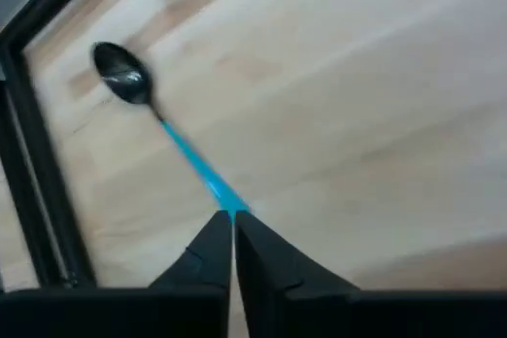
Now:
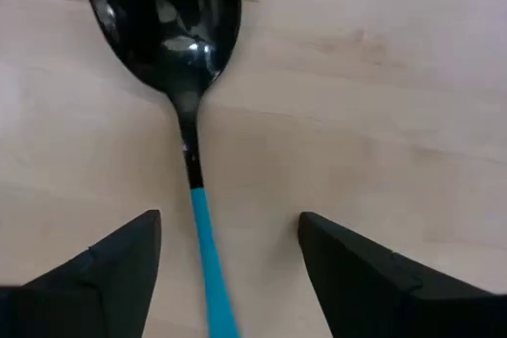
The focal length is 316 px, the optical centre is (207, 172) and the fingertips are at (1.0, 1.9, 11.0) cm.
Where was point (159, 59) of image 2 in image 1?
[131, 94]
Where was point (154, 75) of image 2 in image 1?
[133, 99]
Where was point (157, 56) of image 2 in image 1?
[130, 94]
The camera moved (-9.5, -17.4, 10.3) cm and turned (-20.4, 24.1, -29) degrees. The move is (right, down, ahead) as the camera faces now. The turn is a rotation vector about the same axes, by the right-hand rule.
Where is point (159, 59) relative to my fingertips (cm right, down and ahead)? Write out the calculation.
Same point in image 1: (131, 94)
Lens distortion: small
Without the rotation = (131, 94) rotated by (20.4, -24.1, 29) degrees = (43, -159)
Disparity in y = -159 - 59 = -218 px
Pixels from centre = -159 - 172 = -331 px
Depth = (focal length · move down - pixels from centre · move ahead) / disparity = (316 · (-17.4) - (-331) · 10.3) / (-218) = (-5498.4 - (-3409.3)) / (-218) = -2089.1 / (-218) = 9.6 cm
Right of the camera = (x - centre x) · depth / focal length = (159 - 207) · 9.6 / 316 = -1.5 cm
Down from the camera = (y - centre y) · depth / focal length = (59 - 172) · 9.6 / 316 = -3.4 cm
From the fingertips = (right, down, depth) - fingertips = (-1.5, -3.4, 9.6) - (1.0, 1.9, 11.0) = (-2.5, -5.3, -1.4) cm
Between the fingers? no
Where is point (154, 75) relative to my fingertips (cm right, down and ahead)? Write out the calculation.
Same point in image 1: (133, 99)
Lens distortion: small
Without the rotation = (133, 99) rotated by (20.4, -24.1, 29) degrees = (43, -149)
Disparity in y = -149 - 75 = -224 px
Pixels from centre = -149 - 172 = -321 px
Depth = (focal length · move down - pixels from centre · move ahead) / disparity = (316 · (-17.4) - (-321) · 10.3) / (-224) = (-5498.4 - (-3306.3)) / (-224) = -2192.1 / (-224) = 9.8 cm
Right of the camera = (x - centre x) · depth / focal length = (154 - 207) · 9.8 / 316 = -1.6 cm
Down from the camera = (y - centre y) · depth / focal length = (75 - 172) · 9.8 / 316 = -3.0 cm
From the fingertips = (right, down, depth) - fingertips = (-1.6, -3.0, 9.8) - (1.0, 1.9, 11.0) = (-2.6, -4.9, -1.2) cm
Between the fingers? no
